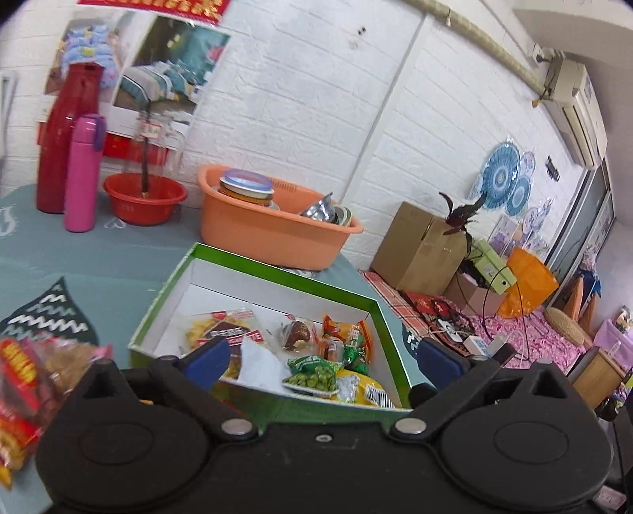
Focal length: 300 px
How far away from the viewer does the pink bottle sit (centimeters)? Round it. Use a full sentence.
The camera is separated from the pink bottle by 33 cm.
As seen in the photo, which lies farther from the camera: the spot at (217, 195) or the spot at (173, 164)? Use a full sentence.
Between the spot at (173, 164) and the spot at (217, 195), the one that lies farther from the camera is the spot at (173, 164).
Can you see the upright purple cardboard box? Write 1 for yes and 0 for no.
0
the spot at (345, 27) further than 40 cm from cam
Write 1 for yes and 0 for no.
1
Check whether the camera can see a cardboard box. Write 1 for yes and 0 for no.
1
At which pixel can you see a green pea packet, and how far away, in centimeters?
(312, 374), 28 cm
